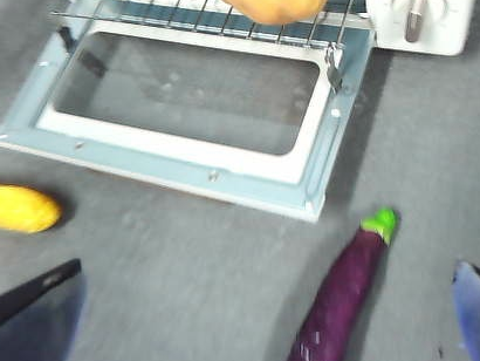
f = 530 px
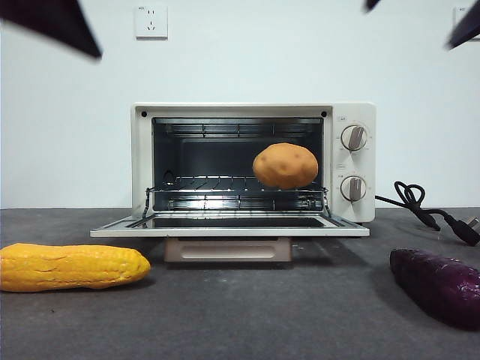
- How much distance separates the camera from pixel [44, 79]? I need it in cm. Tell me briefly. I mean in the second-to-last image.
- Depth: 48.8 cm.
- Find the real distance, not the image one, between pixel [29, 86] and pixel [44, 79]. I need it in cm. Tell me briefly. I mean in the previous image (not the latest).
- Close to 1.4 cm.
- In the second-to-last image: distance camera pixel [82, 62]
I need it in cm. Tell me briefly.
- About 52.9 cm.
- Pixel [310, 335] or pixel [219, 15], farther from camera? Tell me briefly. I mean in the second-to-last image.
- Pixel [219, 15].
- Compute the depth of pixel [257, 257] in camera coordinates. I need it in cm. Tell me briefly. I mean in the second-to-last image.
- It's roughly 40.0 cm from the lens.
